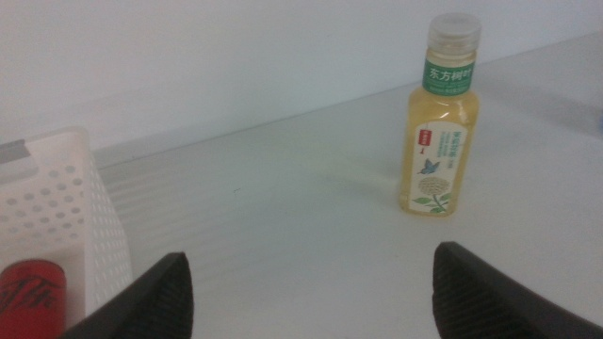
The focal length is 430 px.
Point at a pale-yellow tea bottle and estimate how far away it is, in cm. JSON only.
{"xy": [443, 102], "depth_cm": 36.8}
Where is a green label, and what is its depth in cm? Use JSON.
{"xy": [447, 81], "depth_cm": 35.7}
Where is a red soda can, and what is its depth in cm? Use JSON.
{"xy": [32, 279], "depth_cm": 37.6}
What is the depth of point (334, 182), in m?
0.513
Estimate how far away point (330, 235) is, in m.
0.452
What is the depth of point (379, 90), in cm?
65.9
